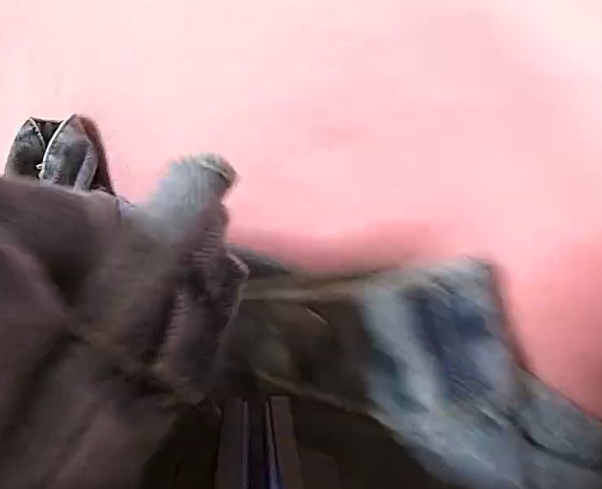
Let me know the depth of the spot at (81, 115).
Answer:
Estimated at 257 mm.
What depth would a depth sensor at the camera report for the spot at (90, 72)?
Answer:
About 256 mm.
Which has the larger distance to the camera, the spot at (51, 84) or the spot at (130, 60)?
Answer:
It would be the spot at (51, 84).
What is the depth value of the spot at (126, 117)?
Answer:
The camera is 221 mm from the spot at (126, 117).
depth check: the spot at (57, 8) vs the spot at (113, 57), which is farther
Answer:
That would be the spot at (57, 8).
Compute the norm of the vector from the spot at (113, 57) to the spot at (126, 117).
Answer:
Looks like 48 mm.
